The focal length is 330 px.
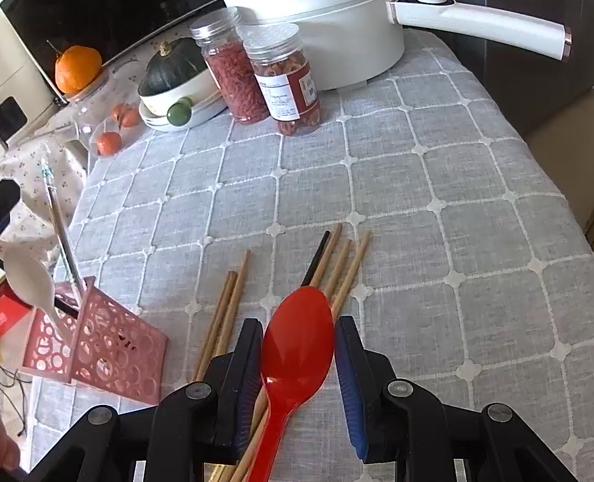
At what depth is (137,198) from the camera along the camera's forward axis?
1.262ft

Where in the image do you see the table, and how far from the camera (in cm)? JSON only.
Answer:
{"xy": [460, 198], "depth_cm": 25.9}

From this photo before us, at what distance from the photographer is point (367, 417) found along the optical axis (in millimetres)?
68

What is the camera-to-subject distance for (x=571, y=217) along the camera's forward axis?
0.217 metres

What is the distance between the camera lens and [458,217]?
0.251 meters

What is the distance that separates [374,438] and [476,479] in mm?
28

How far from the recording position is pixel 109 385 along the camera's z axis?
0.617 feet

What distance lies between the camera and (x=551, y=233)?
21.4 cm

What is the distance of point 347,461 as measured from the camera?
0.583 feet

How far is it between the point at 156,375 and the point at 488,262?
0.280 m

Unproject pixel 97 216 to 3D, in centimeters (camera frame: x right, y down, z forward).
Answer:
(-27.3, -3.3, 39.4)

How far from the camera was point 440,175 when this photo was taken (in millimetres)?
279

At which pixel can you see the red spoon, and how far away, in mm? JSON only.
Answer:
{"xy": [292, 360], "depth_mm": 104}

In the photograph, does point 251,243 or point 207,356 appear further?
point 251,243

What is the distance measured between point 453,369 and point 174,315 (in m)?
0.231

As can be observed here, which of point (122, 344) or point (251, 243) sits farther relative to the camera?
point (251, 243)

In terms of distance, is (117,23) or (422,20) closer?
(422,20)

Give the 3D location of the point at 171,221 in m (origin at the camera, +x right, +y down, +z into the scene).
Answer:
(-0.137, -0.021, 0.345)

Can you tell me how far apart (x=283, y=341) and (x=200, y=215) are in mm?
256
